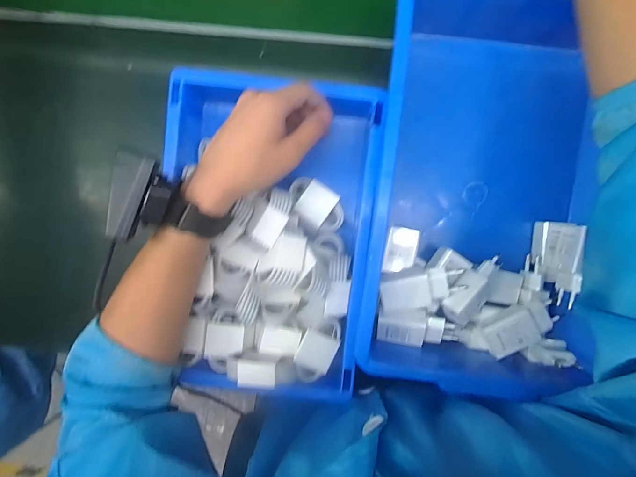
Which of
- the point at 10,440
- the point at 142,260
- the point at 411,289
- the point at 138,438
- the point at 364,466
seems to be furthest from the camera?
the point at 10,440

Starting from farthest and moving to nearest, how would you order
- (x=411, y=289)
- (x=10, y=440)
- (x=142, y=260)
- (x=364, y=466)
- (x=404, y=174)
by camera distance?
(x=10, y=440)
(x=404, y=174)
(x=411, y=289)
(x=142, y=260)
(x=364, y=466)

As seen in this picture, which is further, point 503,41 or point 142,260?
point 503,41

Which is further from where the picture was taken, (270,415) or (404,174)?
(404,174)

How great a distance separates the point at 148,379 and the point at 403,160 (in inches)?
12.88

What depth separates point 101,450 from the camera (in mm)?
260

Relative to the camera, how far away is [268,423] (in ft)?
1.12

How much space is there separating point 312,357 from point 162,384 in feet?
0.46

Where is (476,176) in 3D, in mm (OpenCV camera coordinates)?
(181, -71, 397)

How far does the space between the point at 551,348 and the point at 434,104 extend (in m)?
0.27

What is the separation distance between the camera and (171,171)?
0.34 metres

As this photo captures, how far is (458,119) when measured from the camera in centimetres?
38.4

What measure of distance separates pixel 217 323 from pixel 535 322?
316 mm

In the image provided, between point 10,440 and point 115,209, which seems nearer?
point 115,209

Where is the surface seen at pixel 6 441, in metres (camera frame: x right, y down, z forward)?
(-0.515, 0.335, 0.575)

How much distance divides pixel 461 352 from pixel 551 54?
0.32 meters

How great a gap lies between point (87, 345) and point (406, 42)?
1.224 ft

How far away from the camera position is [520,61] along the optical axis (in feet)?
1.17

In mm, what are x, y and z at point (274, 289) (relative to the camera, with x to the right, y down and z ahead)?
(-42, 50, 340)

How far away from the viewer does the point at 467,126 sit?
38.7 centimetres

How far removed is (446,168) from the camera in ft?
1.30

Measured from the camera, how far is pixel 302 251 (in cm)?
33.3

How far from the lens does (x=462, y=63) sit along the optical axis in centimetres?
35.8
